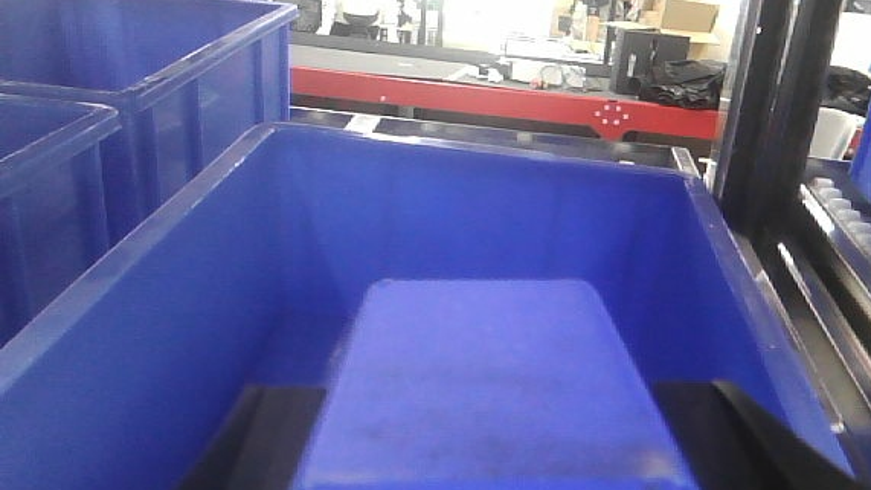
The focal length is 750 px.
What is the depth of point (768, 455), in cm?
9.0
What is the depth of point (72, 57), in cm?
104.2
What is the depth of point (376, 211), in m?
0.628
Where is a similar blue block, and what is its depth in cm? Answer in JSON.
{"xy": [488, 348], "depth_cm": 9.9}
